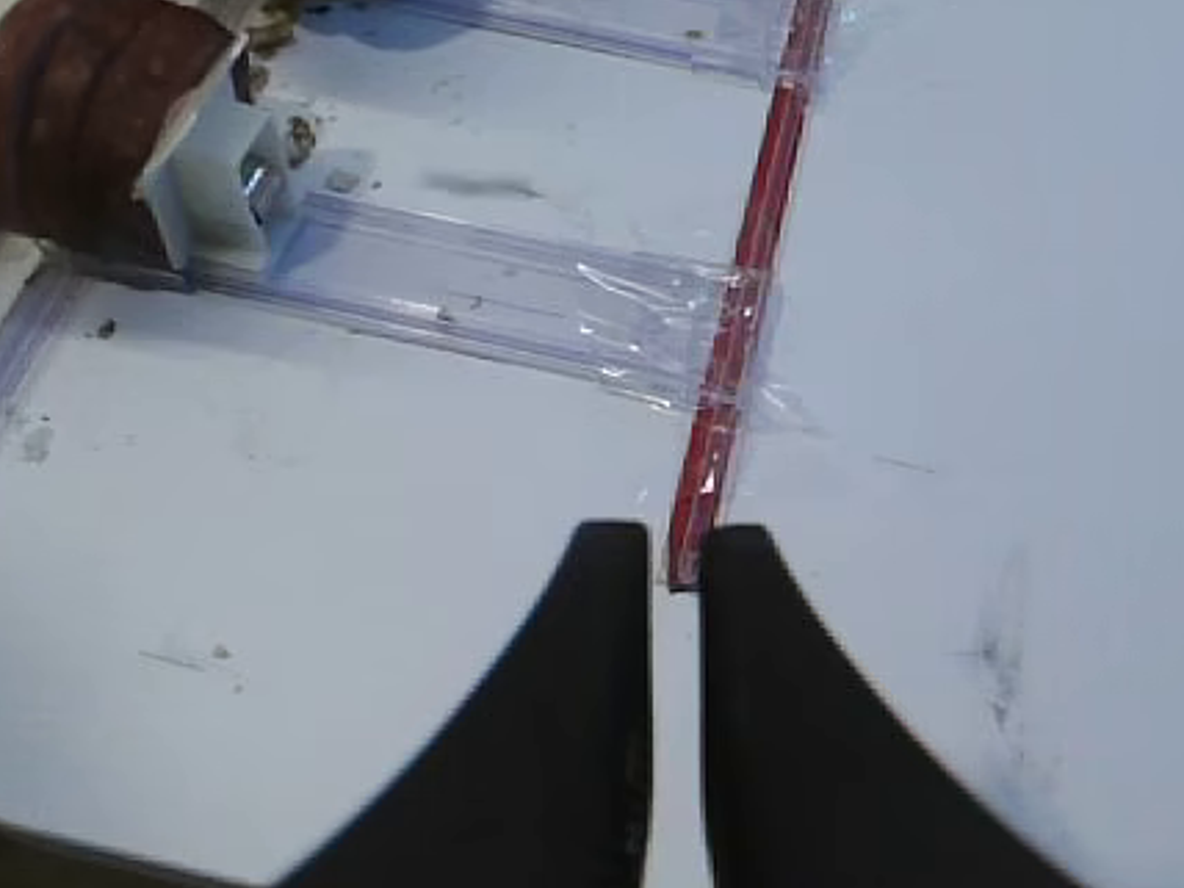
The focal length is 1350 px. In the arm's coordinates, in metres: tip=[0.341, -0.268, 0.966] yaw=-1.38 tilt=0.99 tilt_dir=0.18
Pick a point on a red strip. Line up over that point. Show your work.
Red strip: pixel (792, 103)
Where the gripper would land: (649, 884)
Offset right in the picture ~ 0.037 m
Offset up in the picture ~ 0.197 m
Picture right, in the arm's axes = (cos(yaw), sin(yaw)) = (cos(-1.38), sin(-1.38)) = (0.190, -0.982)
Picture up, in the arm's axes = (-sin(yaw), cos(yaw)) = (0.982, 0.190)
Move = offset right * picture right + offset up * picture up = 0.037 * (0.190, -0.982) + 0.197 * (0.982, 0.190) = (0.200, 0.001) m
New position = tip + move = (0.341, -0.268) + (0.200, 0.001) = (0.541, -0.267) m
Length of the move = sqrt(0.200**2 + 0.001**2) = 0.200 m
Lined up already (within 0.02 m)? 0.200 >= 0.02, so no
